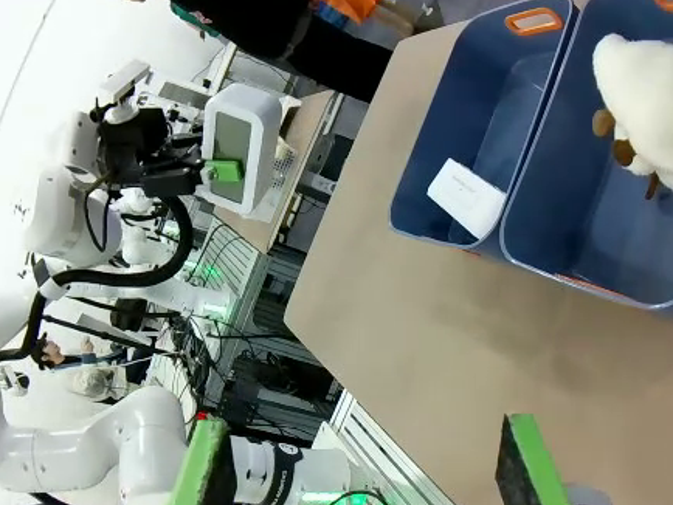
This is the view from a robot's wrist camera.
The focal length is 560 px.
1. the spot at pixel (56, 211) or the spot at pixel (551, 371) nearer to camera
The spot at pixel (551, 371).
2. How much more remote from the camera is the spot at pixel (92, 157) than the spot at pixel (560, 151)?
15.2 cm.
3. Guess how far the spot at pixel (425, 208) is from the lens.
65.8 cm.
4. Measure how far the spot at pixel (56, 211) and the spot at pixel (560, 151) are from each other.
54.8 cm.
